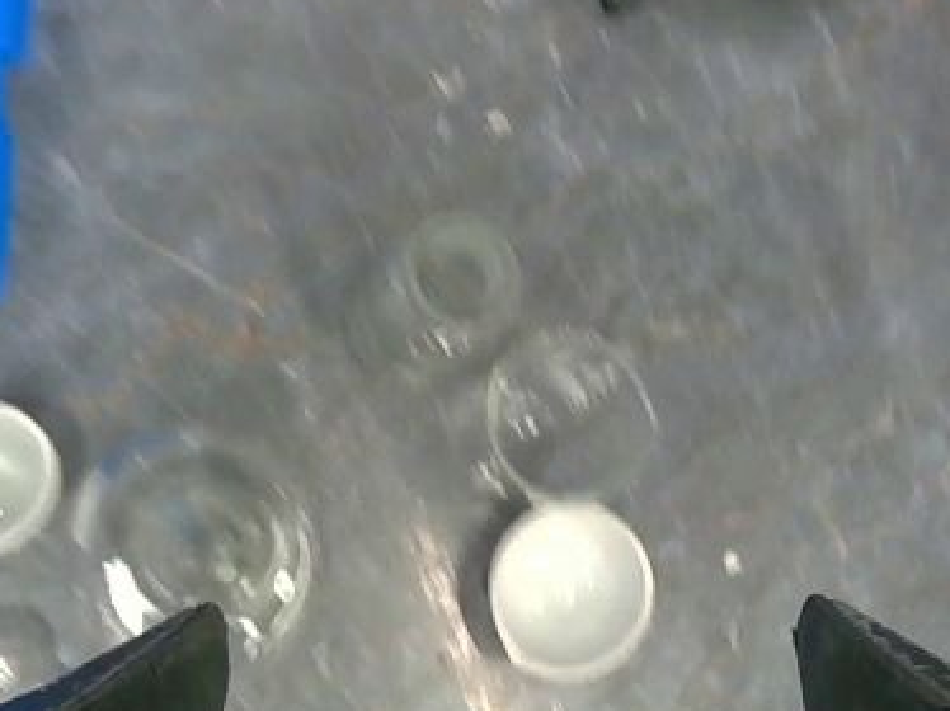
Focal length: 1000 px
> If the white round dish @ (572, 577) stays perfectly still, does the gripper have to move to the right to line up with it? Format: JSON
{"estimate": true}
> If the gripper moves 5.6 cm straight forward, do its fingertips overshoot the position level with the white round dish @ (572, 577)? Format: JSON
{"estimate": false}
